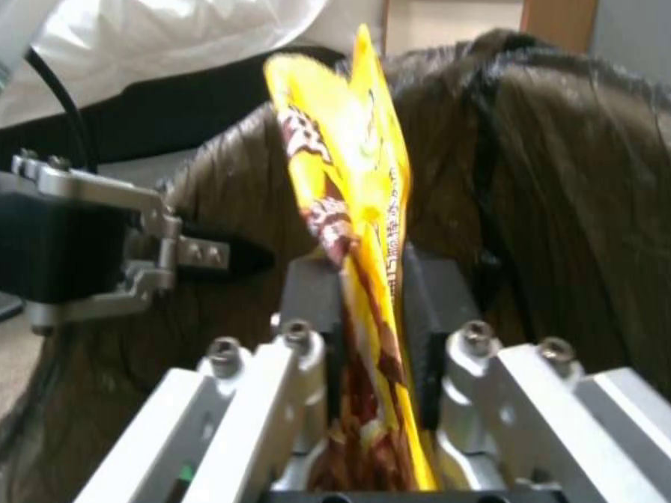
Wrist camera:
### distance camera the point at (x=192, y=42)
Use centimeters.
approx. 64.6 centimeters

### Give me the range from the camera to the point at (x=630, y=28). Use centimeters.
approx. 79.9 centimeters

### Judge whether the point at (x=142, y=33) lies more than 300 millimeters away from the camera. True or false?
true

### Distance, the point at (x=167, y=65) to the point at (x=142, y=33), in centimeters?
approx. 7.0 centimeters

